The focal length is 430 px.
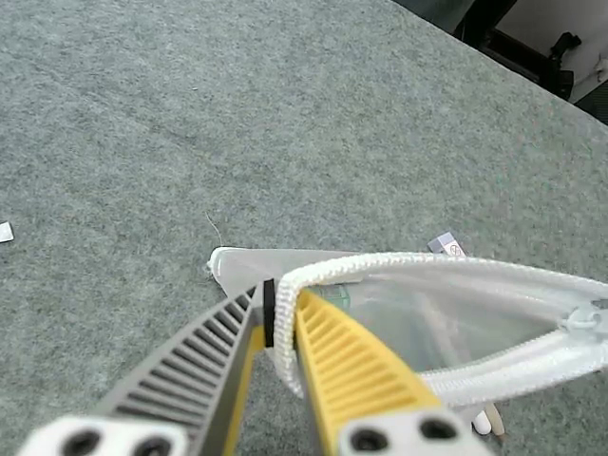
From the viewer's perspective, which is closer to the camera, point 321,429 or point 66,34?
point 321,429

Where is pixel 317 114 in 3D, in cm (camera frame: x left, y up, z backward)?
(-2.0, 9.4, -37.8)

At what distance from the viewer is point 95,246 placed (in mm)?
287

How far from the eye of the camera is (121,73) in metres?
0.339

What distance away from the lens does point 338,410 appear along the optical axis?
0.089 metres

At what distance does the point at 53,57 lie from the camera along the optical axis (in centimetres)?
32.8

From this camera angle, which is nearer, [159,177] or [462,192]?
[159,177]

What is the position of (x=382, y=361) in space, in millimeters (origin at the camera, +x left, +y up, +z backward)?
(-20, -33, -101)

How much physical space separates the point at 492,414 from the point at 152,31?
0.398m

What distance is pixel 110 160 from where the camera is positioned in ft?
1.023

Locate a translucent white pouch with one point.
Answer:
(446, 324)

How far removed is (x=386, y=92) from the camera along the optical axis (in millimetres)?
410

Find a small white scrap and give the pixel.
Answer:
[5,234]

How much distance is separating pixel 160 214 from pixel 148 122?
7.6cm

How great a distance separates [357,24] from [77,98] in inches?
10.71

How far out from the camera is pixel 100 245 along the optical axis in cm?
28.8

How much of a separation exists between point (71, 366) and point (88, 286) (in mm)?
49

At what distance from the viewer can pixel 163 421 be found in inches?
3.27

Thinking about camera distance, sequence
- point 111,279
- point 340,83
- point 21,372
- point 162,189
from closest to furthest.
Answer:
point 21,372 → point 111,279 → point 162,189 → point 340,83
